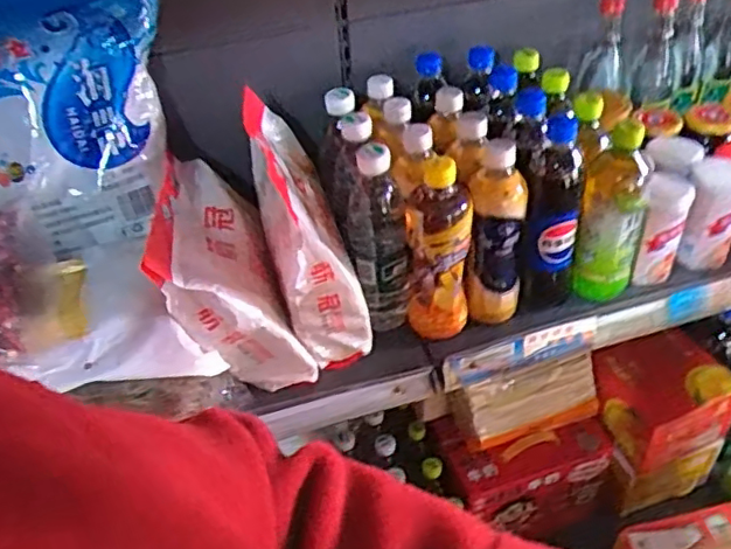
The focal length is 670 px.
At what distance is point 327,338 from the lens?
0.703 metres

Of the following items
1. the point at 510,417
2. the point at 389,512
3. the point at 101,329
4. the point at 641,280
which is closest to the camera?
the point at 389,512

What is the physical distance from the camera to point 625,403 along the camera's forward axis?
1.088 m

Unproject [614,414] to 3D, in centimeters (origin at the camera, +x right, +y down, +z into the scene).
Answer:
(41.0, 23.0, 110.9)

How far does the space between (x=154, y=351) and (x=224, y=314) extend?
7.3 centimetres

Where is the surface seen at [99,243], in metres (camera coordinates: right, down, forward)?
(-0.276, -0.032, 0.701)

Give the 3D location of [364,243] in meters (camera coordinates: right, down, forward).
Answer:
(-0.001, -0.033, 0.719)

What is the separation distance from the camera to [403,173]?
2.268ft

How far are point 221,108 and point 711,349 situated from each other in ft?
2.945

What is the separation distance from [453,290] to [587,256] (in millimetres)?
169

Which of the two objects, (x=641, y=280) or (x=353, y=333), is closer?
(x=353, y=333)

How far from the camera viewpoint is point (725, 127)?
83.5cm

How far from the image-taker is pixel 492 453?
42.53 inches

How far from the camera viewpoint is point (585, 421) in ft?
3.699

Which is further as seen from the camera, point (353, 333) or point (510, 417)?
point (510, 417)

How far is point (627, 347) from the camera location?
1.126m

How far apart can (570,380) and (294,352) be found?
0.576 meters

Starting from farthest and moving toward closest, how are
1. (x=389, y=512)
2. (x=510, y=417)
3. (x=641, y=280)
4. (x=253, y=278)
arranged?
(x=510, y=417)
(x=641, y=280)
(x=253, y=278)
(x=389, y=512)

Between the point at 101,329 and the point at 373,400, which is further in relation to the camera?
the point at 373,400

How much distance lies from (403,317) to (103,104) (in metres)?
0.394

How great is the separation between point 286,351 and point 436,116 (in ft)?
1.035

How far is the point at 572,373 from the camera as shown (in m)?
1.093

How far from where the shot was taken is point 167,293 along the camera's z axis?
62.2 cm
